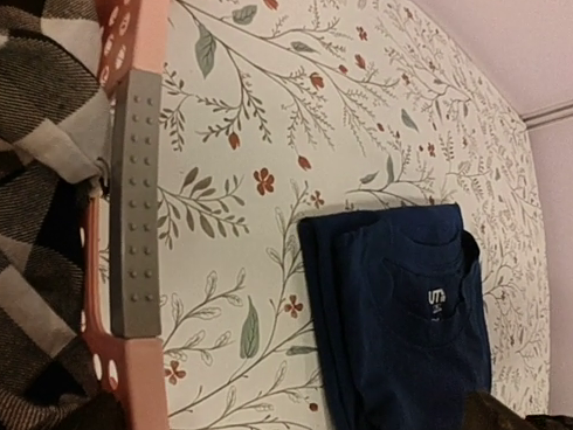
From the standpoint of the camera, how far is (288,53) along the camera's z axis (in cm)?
28.2

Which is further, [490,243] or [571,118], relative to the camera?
[571,118]

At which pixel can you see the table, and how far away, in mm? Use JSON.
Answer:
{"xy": [290, 422], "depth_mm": 223}

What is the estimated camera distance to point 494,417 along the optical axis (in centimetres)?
7.5

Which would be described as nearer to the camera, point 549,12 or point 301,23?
point 301,23

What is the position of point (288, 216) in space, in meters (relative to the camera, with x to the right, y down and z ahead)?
(0.001, 0.001, 0.253)

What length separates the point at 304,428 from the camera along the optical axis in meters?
0.23

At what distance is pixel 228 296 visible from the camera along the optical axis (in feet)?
0.70

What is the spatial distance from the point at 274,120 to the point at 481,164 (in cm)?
36.8

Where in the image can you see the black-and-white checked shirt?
(4,212)

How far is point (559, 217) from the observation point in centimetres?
72.4

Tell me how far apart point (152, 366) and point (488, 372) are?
1.261 feet

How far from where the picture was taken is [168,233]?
19.7 centimetres

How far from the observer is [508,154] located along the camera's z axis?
23.95 inches

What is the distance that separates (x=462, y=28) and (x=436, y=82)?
17.8cm

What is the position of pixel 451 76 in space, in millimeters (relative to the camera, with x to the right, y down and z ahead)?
(229, -193, 498)

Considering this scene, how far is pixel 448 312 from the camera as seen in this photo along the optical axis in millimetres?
319

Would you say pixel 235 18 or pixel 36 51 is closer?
pixel 36 51

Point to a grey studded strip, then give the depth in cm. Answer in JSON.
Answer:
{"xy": [135, 201], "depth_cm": 10.3}

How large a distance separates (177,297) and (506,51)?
2.199 ft
